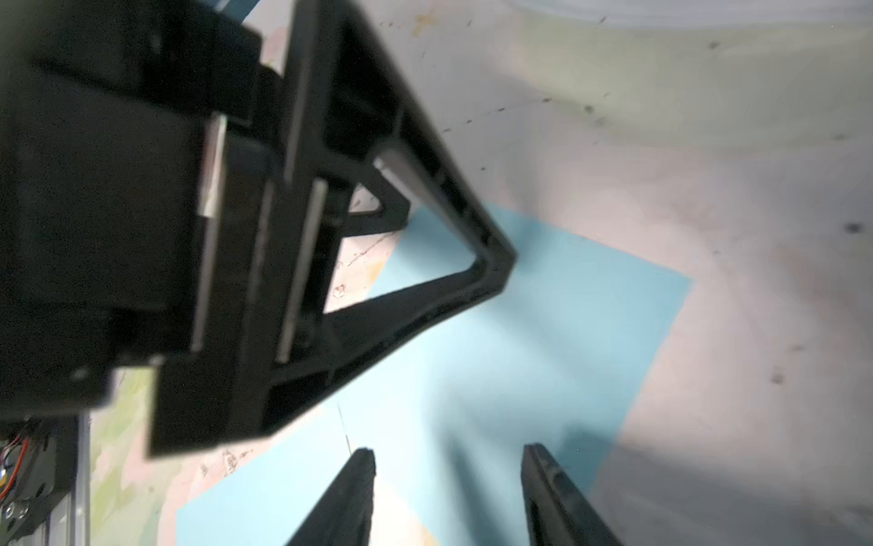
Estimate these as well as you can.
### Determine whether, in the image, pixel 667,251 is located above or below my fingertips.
Above

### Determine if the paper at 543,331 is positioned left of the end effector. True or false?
False

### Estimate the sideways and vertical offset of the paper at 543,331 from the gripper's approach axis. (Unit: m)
right by 0.038, up by 0.020

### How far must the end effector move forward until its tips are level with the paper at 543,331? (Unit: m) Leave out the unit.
0.034

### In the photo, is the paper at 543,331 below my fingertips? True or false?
False

